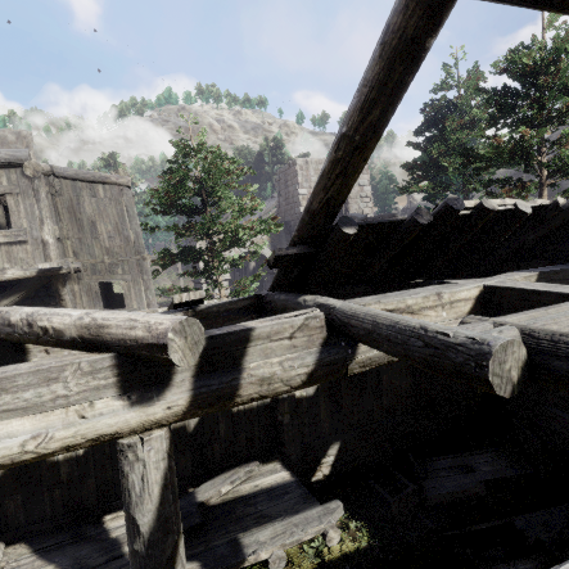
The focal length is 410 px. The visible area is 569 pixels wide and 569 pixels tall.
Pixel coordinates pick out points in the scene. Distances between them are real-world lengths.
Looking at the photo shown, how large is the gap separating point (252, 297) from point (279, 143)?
6151 centimetres

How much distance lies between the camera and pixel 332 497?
7.71 m

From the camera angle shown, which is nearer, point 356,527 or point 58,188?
point 356,527

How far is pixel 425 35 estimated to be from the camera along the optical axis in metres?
3.48

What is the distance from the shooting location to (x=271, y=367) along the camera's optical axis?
4.47m

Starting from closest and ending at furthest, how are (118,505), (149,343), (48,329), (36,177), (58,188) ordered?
(149,343), (48,329), (118,505), (36,177), (58,188)

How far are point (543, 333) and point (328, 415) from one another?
5.43 metres

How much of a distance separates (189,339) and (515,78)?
46.7ft

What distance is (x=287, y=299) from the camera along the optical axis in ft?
20.8

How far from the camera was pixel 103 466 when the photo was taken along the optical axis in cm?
640

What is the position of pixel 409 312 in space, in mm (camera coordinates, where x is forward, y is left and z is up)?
(5137, -1586, -370)

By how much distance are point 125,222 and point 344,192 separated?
11.0 metres

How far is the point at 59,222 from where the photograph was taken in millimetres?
12888

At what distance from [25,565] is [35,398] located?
3486mm

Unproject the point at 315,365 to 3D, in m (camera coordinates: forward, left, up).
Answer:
(4.62, -0.36, -0.93)

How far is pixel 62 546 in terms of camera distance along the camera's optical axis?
19.0ft

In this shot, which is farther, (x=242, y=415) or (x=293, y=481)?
(x=242, y=415)

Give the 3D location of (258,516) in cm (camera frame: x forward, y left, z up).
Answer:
(589, 36, -340)

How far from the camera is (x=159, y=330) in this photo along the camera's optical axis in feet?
11.7

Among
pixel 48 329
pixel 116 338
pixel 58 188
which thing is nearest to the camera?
pixel 116 338

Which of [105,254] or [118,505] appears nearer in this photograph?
[118,505]

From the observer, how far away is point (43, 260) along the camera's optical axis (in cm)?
1130

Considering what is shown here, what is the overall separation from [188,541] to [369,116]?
5804mm
